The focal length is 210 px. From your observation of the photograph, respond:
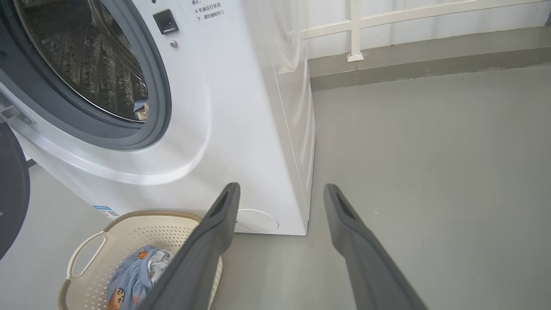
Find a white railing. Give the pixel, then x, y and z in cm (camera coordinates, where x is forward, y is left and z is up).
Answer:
(353, 30), at (85.9, -32.0, 50.2)

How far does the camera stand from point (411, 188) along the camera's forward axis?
50.7cm

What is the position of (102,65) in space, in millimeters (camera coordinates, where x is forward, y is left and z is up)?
(550, 466, 234)

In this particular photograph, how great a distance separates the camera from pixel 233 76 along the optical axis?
0.24 m

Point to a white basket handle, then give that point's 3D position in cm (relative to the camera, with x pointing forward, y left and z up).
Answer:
(73, 263), at (40.2, 40.8, -22.5)

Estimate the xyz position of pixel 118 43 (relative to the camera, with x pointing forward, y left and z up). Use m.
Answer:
(0.580, 0.445, 0.307)

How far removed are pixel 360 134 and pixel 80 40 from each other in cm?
80.6

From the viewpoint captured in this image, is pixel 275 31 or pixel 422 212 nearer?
pixel 275 31

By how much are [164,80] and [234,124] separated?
110 millimetres

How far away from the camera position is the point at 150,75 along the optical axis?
27.4 centimetres

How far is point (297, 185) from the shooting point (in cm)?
39.3

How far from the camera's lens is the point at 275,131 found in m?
0.28

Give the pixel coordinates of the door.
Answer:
(9, 193)

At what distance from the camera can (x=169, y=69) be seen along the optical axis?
0.27 metres

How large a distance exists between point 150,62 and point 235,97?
0.388 ft

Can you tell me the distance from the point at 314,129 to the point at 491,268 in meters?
0.53

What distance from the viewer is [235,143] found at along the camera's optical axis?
309 mm

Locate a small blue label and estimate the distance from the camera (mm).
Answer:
(105, 211), 560 mm

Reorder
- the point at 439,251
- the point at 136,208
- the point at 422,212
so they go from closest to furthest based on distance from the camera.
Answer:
the point at 439,251 < the point at 422,212 < the point at 136,208

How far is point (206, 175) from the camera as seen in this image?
0.38m

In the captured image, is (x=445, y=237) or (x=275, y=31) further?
(x=445, y=237)
